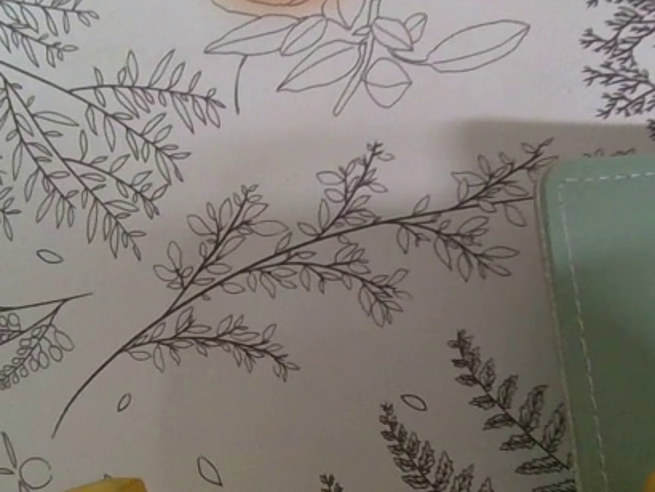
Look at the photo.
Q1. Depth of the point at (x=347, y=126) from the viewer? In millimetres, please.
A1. about 125 millimetres

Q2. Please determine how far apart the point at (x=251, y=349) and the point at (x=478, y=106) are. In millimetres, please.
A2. about 65 millimetres

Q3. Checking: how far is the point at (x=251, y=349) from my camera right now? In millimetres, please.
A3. about 124 millimetres

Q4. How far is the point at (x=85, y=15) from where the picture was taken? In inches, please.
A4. about 5.4 inches

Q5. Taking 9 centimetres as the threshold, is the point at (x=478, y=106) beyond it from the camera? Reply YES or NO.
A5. YES

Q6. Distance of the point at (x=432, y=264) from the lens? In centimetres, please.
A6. about 11.9 centimetres

